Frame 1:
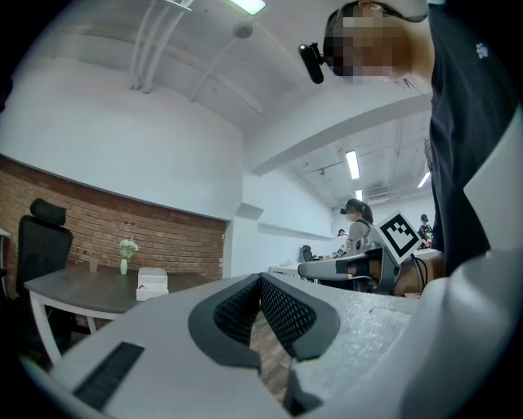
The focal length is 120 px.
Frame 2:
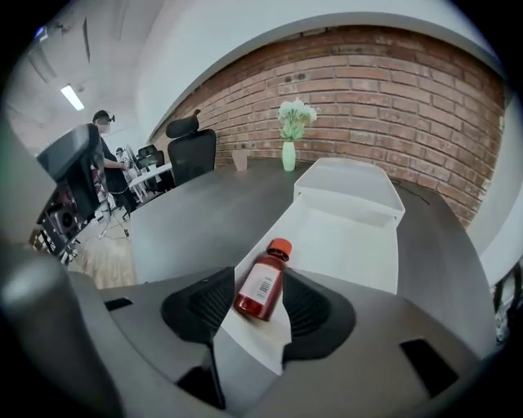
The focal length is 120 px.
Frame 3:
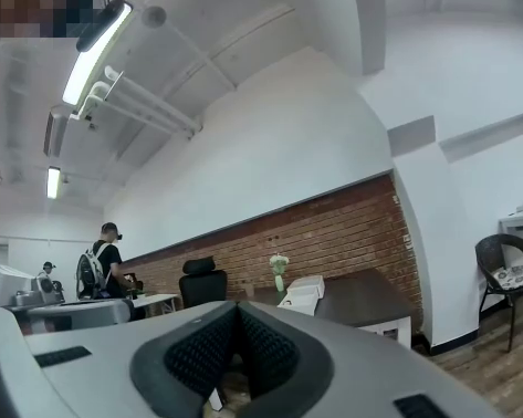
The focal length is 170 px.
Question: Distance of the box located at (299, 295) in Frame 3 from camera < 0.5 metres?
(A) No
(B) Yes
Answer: (A)

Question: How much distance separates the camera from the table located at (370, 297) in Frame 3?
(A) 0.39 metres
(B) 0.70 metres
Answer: (B)

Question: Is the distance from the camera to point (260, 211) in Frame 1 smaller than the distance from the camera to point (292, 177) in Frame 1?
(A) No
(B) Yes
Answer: (B)

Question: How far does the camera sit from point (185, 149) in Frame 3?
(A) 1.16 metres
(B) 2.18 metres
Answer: (B)

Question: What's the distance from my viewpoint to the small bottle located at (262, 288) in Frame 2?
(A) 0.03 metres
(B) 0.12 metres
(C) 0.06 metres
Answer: (B)

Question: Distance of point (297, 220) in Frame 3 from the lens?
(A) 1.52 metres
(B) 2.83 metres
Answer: (A)

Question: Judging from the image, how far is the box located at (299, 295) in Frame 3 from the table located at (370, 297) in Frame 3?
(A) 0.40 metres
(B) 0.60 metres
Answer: (A)

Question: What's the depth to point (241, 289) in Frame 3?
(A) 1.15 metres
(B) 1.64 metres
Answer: (B)

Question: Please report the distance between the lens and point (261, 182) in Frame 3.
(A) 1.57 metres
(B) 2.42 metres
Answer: (A)

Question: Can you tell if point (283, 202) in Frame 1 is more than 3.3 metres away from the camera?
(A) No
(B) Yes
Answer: (A)

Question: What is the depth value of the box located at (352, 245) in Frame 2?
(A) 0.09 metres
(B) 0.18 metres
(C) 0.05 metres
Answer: (B)

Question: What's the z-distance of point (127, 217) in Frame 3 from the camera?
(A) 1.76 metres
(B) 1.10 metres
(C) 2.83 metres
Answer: (C)

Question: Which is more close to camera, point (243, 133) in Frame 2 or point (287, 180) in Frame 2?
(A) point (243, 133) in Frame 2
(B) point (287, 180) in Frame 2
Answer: (B)

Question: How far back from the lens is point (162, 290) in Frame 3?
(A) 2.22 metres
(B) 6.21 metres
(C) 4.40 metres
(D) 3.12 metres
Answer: (A)

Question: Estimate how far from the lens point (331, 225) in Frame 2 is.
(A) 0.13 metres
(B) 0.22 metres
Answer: (B)

